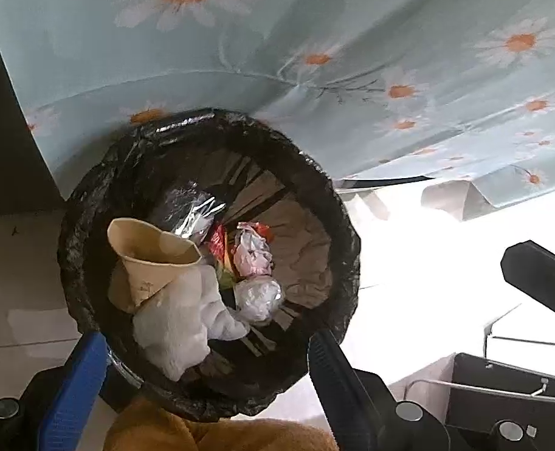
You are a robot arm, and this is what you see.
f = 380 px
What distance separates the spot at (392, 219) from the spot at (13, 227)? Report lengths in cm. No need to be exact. Straight line: 103 cm.
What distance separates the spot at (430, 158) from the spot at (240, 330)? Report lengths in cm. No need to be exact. Straight line: 32 cm.
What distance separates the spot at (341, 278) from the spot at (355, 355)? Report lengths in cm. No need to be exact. Straight line: 76 cm.
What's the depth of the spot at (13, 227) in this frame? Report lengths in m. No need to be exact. It's roughly 0.62 m from the lens.
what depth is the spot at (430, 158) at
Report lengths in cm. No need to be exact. The camera is 46 cm from the spot at (430, 158).
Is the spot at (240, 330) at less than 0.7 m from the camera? yes
